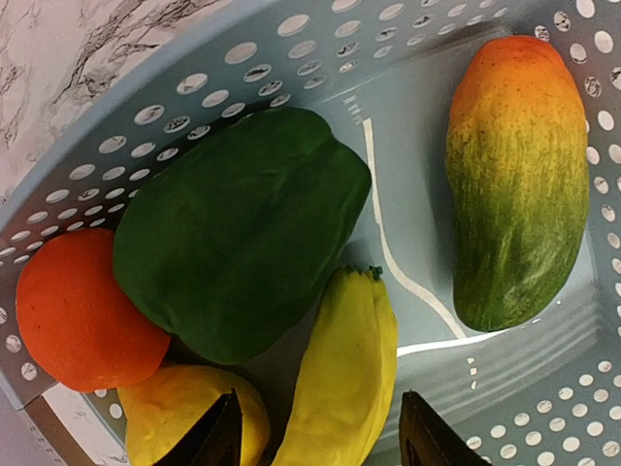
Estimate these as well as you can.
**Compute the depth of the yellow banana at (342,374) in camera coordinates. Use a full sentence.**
The yellow banana at (342,374) sits 10.1 cm from the camera.

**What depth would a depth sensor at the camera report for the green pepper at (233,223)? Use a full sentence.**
The distance between the lens and the green pepper at (233,223) is 8.8 cm.

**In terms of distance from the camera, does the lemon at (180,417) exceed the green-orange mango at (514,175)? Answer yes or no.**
yes

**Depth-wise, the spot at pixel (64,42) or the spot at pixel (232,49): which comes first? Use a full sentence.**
Of the spot at pixel (64,42) and the spot at pixel (232,49), nearest the camera position is the spot at pixel (232,49).

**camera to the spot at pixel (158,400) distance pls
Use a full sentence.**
The depth of the spot at pixel (158,400) is 12.1 cm.

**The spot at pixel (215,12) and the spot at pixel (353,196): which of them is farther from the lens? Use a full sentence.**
For the spot at pixel (215,12) versus the spot at pixel (353,196), the deeper object is the spot at pixel (353,196).

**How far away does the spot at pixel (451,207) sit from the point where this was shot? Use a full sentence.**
The range from the camera to the spot at pixel (451,207) is 14.0 cm.

